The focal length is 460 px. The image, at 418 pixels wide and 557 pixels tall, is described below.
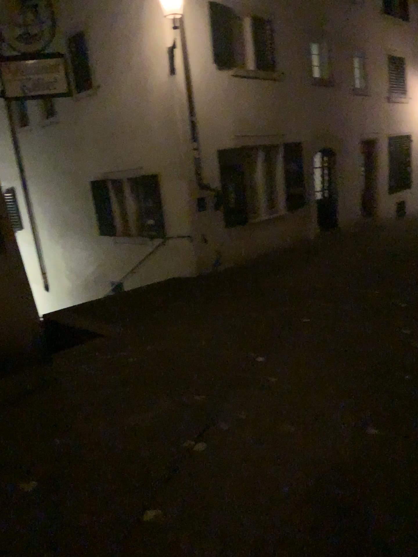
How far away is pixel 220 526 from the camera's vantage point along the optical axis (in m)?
2.36

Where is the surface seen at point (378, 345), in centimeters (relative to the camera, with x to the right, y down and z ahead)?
(176, 76, 476)

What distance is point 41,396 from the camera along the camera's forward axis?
4.22m

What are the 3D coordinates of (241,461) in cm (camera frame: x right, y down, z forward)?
(22, 121, 296)

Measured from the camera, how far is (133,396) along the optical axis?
4148 mm

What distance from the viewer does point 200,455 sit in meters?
3.09

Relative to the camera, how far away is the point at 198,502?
2.58m

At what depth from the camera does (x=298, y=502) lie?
2461 mm

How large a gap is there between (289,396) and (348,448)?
0.97 m

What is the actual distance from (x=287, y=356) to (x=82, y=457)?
2440 millimetres

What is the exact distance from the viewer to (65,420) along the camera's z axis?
3.69 m

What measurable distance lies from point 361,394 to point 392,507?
1479 millimetres

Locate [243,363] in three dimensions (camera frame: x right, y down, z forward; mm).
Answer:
(372, 946, 4797)

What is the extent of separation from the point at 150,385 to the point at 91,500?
1.77m

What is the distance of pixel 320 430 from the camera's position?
3242 millimetres

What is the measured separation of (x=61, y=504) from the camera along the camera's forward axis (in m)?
2.61
